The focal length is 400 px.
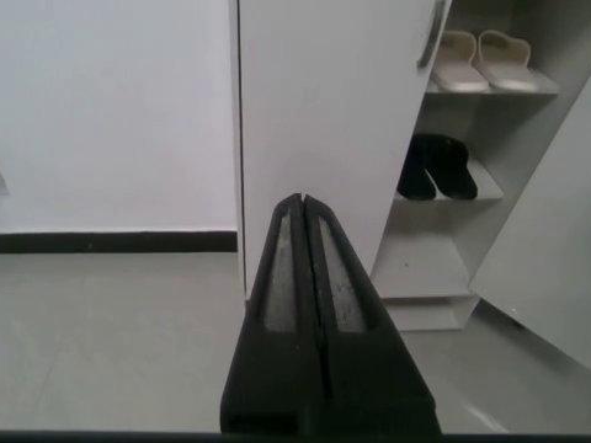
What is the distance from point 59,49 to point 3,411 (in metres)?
0.726

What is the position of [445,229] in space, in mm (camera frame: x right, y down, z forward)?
(367, 20, 1024)

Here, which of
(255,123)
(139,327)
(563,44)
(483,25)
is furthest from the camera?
(139,327)

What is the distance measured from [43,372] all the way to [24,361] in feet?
0.194

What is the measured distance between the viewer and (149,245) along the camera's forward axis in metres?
1.075

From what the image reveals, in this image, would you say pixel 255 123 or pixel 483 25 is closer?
pixel 255 123

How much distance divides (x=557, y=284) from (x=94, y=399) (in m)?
0.918

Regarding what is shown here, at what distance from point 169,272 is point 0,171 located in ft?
1.498

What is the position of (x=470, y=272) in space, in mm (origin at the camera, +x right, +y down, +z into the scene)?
(383, 113, 911)

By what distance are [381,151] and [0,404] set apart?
890mm

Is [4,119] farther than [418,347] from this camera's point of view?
No

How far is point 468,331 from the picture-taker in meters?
1.005

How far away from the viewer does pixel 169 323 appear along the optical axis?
944 millimetres

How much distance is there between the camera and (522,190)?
0.737 meters

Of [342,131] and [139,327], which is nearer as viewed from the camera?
[342,131]

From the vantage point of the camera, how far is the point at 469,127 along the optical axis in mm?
917

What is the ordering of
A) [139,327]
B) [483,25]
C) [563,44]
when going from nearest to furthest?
[563,44] < [483,25] < [139,327]

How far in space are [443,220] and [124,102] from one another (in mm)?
792

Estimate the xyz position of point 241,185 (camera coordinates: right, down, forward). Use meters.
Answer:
(-0.082, -0.055, 0.610)

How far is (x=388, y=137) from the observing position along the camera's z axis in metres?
0.594

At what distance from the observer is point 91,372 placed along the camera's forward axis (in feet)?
2.763

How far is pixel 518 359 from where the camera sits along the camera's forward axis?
95.9 cm

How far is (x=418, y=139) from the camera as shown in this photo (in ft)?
2.870
